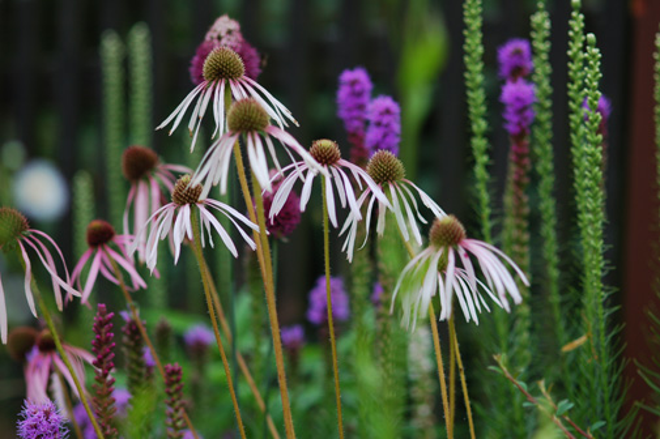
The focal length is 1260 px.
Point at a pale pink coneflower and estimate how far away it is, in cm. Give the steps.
Position in the image: (214, 94)
Edges: (156, 128), (265, 89)
Size in pixels = √((265 - 156)² + (128 - 89)²) = 116 px
True size ≈ 8.6 cm
Distance = focal length · true size / size in pixels = 1260 · 8.6 / 116 = 93.4 cm
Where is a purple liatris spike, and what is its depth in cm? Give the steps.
Position in the image: (354, 109)
Edges: (353, 69), (357, 163)
Size in pixels = √((357 - 353)² + (163 - 69)²) = 94 px
True size ≈ 9.4 cm
Distance = focal length · true size / size in pixels = 1260 · 9.4 / 94 = 126.0 cm
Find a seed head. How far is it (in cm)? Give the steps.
Position in the image: (247, 116)
Edges: (228, 115), (269, 118)
Size in pixels = √((269 - 228)² + (118 - 115)²) = 41 px
True size ≈ 2.9 cm
Distance = focal length · true size / size in pixels = 1260 · 2.9 / 41 = 89.1 cm
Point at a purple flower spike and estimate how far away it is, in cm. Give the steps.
Position in the image: (383, 126)
Edges: (383, 148), (386, 96)
Size in pixels = √((386 - 383)² + (148 - 96)²) = 52 px
True size ≈ 5.0 cm
Distance = focal length · true size / size in pixels = 1260 · 5.0 / 52 = 121.2 cm
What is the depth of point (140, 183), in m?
1.195
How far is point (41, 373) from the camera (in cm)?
106.1
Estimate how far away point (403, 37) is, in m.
0.677
